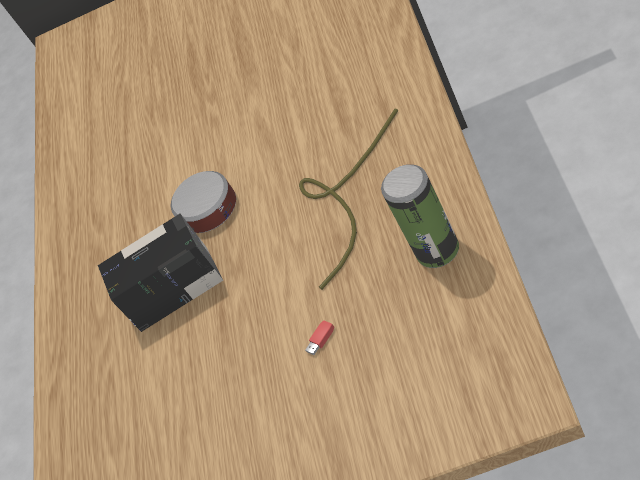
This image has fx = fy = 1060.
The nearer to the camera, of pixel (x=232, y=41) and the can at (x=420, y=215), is the can at (x=420, y=215).
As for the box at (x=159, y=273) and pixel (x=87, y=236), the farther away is pixel (x=87, y=236).
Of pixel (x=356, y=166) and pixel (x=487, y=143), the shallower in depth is pixel (x=356, y=166).
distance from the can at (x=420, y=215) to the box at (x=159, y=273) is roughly 0.3 m
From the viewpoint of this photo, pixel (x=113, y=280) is 1.3 m away.
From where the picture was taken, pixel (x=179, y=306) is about 1.4 m away.
